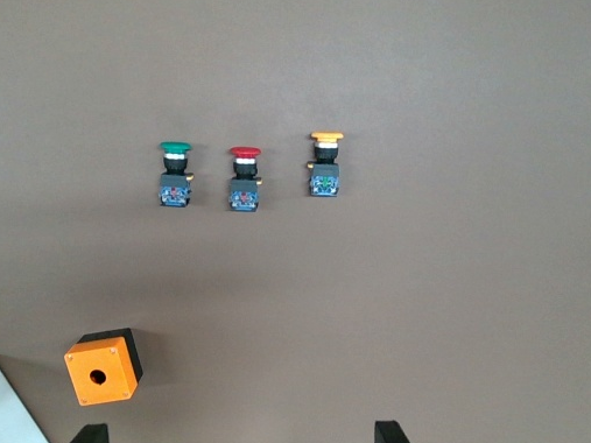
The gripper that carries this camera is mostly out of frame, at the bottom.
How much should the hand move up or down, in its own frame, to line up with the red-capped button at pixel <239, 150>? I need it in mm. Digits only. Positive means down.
-154
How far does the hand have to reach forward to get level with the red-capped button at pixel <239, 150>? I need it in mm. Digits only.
404
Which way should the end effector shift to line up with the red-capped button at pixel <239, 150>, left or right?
left
